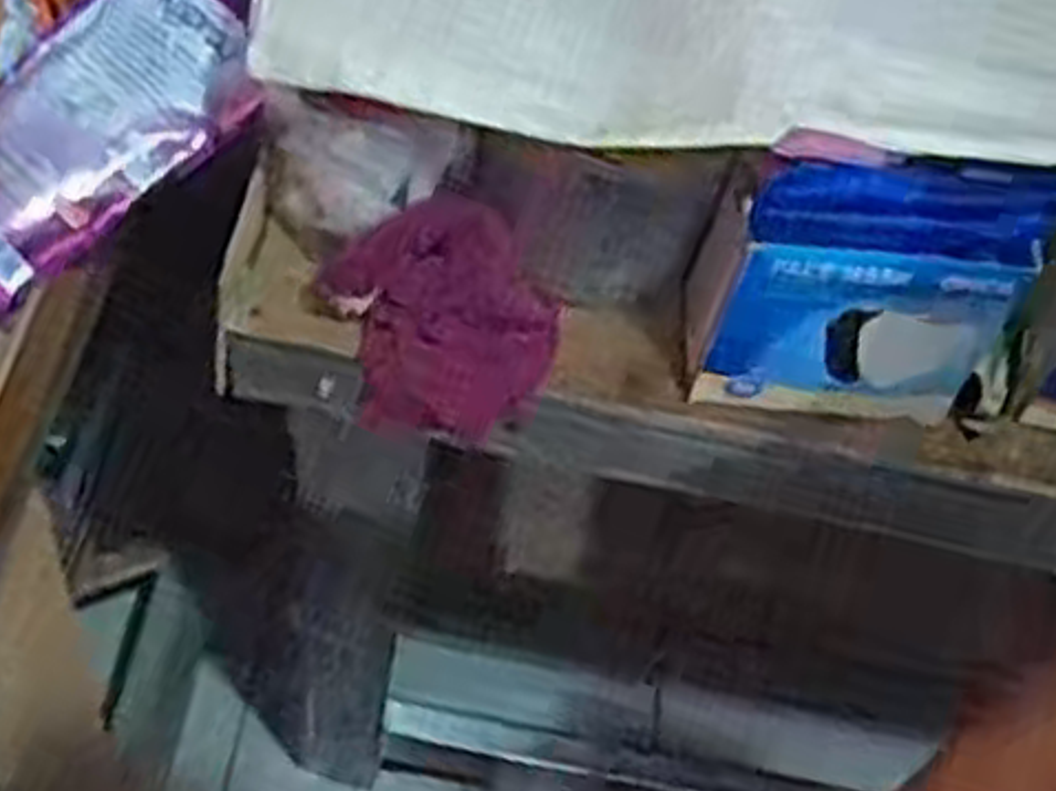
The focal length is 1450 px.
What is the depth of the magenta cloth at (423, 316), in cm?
71.4
